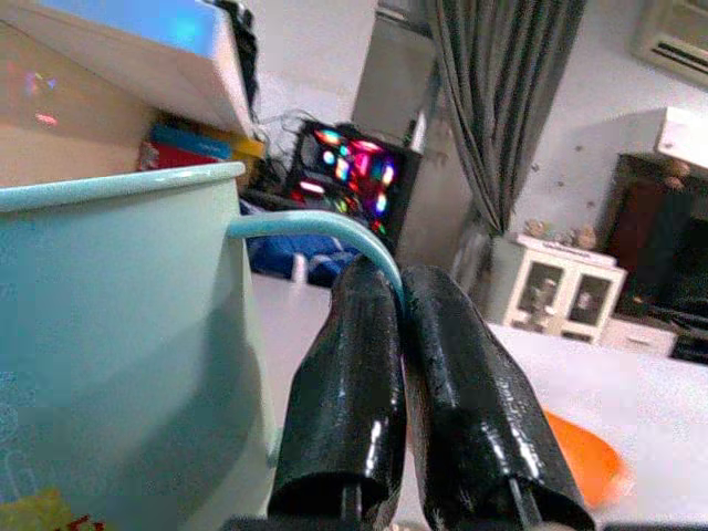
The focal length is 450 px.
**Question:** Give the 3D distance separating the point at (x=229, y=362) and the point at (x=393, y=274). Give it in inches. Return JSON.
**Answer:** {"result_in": 1.7}

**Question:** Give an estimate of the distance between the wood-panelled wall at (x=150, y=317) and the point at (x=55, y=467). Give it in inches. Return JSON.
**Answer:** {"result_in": null}

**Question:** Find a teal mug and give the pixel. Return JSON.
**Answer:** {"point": [121, 343]}

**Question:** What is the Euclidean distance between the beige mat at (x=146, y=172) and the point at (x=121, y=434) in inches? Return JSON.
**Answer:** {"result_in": null}

